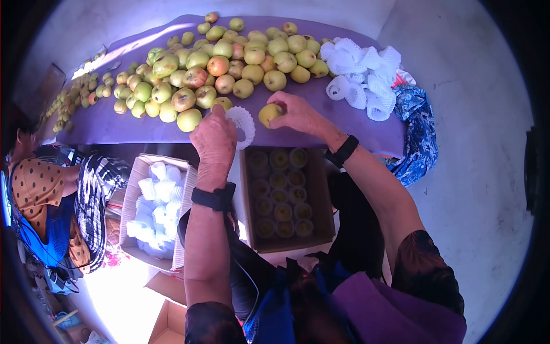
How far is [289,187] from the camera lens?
2.593 feet

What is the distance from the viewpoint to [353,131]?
45.1 centimetres

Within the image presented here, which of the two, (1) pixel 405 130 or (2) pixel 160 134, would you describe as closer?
(2) pixel 160 134

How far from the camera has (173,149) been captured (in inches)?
34.12

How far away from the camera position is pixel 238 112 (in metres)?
0.349

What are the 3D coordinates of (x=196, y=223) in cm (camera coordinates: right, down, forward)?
(-11.9, 8.6, 26.0)

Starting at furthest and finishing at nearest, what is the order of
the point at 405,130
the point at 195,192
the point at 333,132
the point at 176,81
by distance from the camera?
the point at 405,130
the point at 176,81
the point at 333,132
the point at 195,192

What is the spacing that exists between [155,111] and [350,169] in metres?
0.523

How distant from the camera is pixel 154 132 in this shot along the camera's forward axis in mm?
425

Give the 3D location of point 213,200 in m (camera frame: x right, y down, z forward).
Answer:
(-0.090, 0.049, 0.269)

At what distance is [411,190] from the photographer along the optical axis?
56.5 centimetres

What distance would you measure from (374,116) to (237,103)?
0.422m

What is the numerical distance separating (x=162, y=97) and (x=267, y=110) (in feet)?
0.957

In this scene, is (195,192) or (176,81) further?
(176,81)

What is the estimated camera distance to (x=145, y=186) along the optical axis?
580mm

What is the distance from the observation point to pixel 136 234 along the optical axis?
0.495 metres

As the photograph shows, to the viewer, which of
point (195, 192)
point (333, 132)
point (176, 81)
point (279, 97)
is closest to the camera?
point (195, 192)

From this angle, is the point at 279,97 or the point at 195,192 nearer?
the point at 195,192

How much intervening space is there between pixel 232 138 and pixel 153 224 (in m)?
0.544

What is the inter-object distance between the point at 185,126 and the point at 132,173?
16.46 inches

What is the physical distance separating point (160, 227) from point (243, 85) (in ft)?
1.946

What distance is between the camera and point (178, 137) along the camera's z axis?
42.3cm

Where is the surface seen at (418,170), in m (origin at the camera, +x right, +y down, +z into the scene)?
(0.511, 0.000, 0.445)
